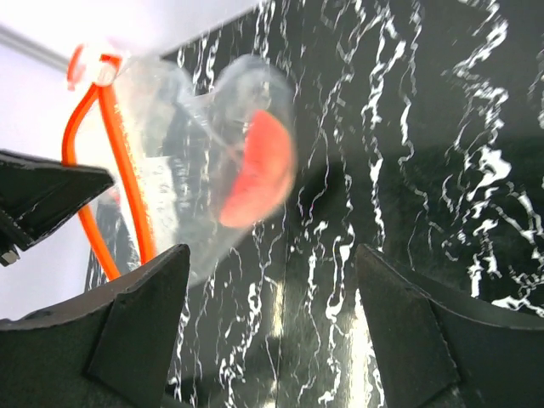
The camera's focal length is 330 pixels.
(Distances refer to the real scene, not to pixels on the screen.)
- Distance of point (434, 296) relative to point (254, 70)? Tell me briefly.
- They're about 22.2 inches apart.
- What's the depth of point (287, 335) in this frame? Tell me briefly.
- Depth: 17.7 inches.
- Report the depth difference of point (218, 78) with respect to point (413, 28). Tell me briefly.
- by 8.6 inches
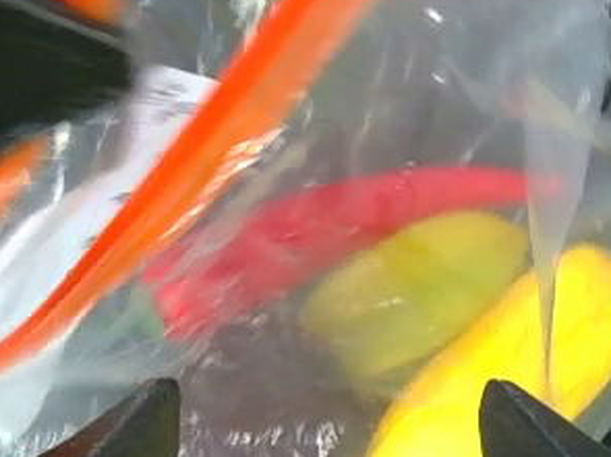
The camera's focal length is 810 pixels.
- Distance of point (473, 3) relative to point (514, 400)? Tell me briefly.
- They're about 10.8 inches apart.
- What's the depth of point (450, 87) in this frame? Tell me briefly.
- Depth: 14.4 inches.
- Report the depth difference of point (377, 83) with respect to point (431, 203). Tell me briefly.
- by 2.4 inches
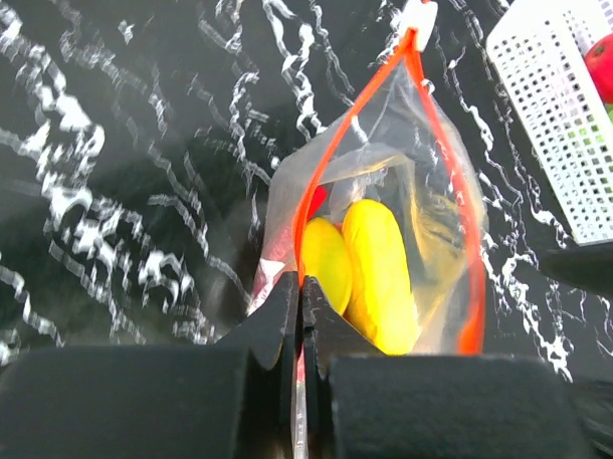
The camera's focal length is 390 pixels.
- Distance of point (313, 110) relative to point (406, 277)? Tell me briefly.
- They're about 7.1 inches apart.
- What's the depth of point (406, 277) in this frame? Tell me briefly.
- Depth: 11.7 inches.
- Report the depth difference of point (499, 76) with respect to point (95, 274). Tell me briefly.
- by 5.5 inches
